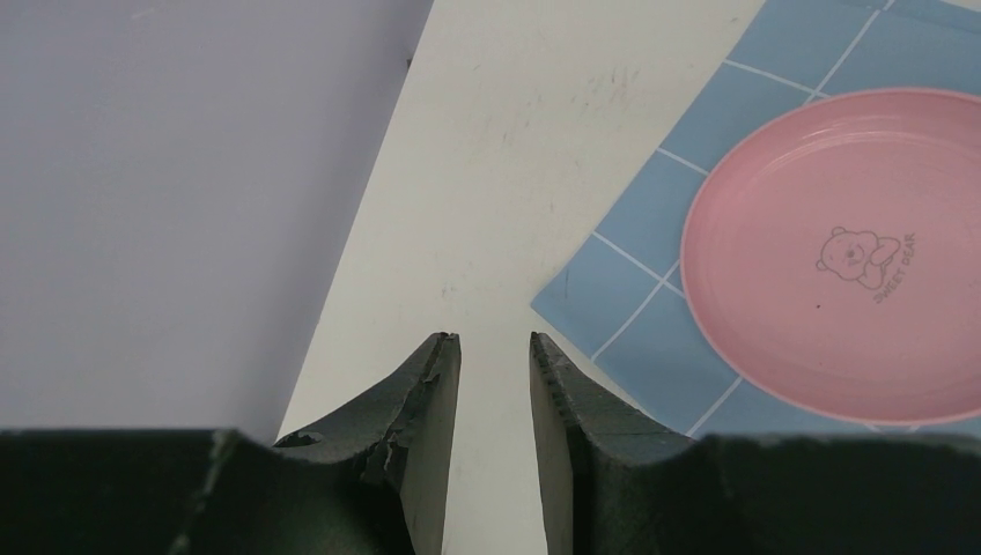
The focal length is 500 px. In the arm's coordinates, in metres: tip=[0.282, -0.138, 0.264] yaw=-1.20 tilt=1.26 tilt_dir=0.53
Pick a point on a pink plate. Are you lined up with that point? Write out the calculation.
Pink plate: pixel (832, 248)
Going straight down, the gripper lands at: (655, 412)
Gap right in the image ≈ 0.122 m
Gap up in the image ≈ 0.093 m
Image right, in the arm's axes = (cos(yaw), sin(yaw)) = (cos(-1.20), sin(-1.20)) = (0.362, -0.932)
Image up, in the arm's axes = (-sin(yaw), cos(yaw)) = (0.932, 0.362)
Move = gap right × image right + gap up × image up = 0.122 × (0.362, -0.932) + 0.093 × (0.932, 0.362) = (0.131, -0.080) m
Target = tip + move = (0.282, -0.138) + (0.131, -0.080) = (0.413, -0.218) m
Length of the move = √(0.131² + (-0.080)²) = 0.153 m
Lined up (within 0.02 m)? 0.153 ≥ 0.02, so no
